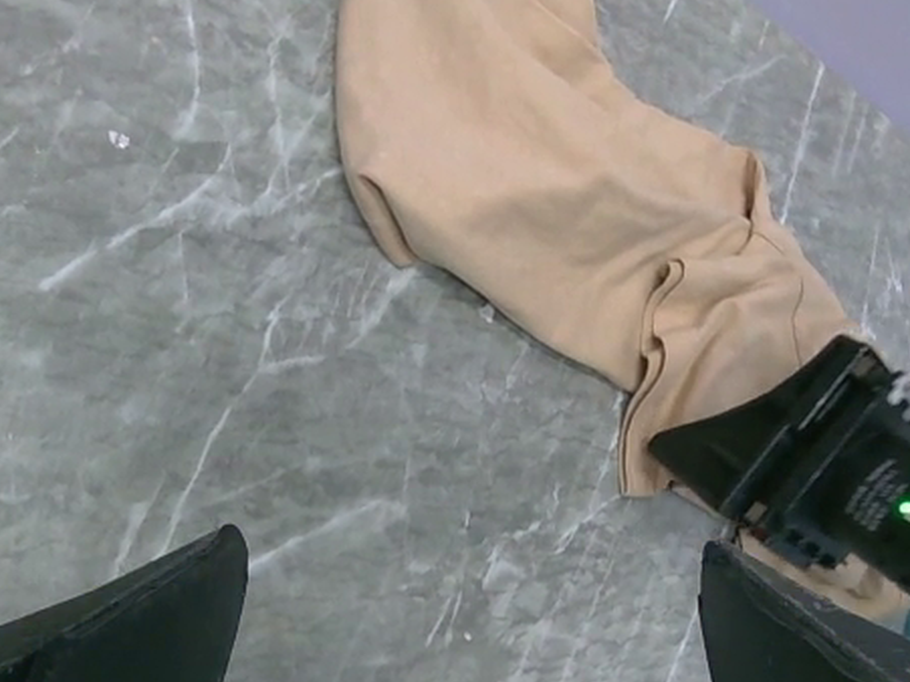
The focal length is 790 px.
Give the depth of the tan cloth at column 501, row 162 relative to the camera. Give it in centimeters.
Somewhere near 36.5 cm.
Which way, and how far, should the hand shift sideways to be centered on the tan cloth at column 501, row 162, in centimeters?
That's 0.2 cm to the right.
